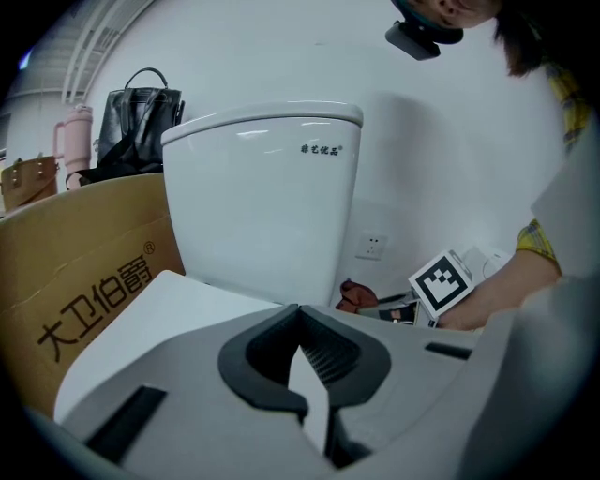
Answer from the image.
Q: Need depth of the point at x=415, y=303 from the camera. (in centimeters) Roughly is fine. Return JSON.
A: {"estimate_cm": 15}
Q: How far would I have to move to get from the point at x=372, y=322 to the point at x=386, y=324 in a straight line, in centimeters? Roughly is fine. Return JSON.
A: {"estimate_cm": 1}
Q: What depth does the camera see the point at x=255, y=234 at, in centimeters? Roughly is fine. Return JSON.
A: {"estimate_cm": 21}
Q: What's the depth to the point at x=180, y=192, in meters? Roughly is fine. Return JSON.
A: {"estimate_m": 0.21}
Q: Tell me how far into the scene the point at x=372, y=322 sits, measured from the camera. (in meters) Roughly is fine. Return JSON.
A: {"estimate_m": 0.08}
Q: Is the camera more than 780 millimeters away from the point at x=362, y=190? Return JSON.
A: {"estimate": false}
